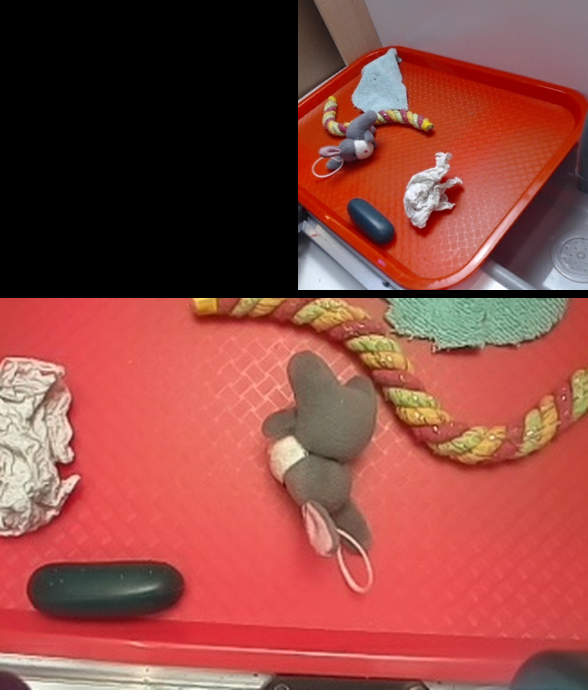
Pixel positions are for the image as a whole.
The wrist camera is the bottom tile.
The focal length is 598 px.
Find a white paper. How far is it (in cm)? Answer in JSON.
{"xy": [24, 448], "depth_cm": 25.4}
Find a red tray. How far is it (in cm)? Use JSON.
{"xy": [286, 651], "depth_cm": 27.0}
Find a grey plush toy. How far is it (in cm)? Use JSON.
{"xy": [321, 440], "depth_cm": 25.5}
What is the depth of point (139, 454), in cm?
28.9
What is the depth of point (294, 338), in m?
0.291
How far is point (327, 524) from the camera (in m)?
0.259
